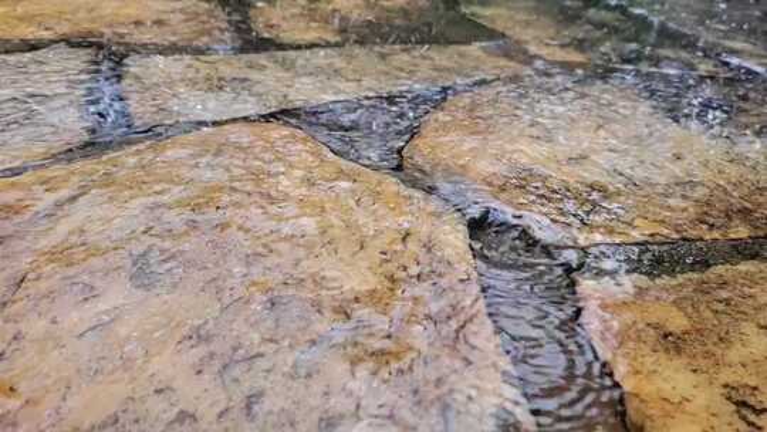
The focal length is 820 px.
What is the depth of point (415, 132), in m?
0.674
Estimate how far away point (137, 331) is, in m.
0.461
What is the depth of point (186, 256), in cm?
50.6
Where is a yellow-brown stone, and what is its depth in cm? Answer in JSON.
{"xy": [296, 78], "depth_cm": 74.8}
